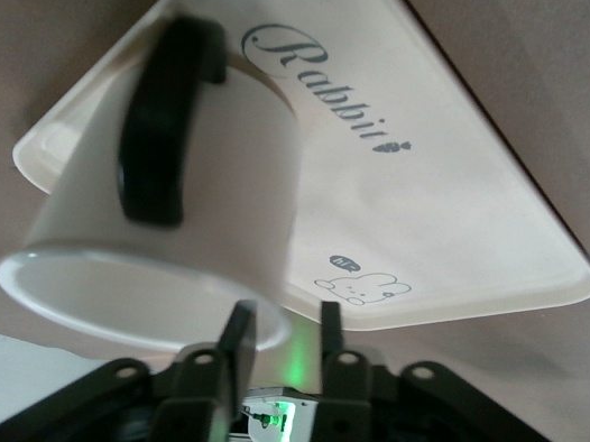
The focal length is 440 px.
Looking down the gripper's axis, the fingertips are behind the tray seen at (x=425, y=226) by 3.5 in.
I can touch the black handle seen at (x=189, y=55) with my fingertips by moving 1.1 in left, 4.0 in up and 1.0 in back.
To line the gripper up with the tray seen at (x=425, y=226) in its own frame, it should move 3.0 in right and 1.0 in up.
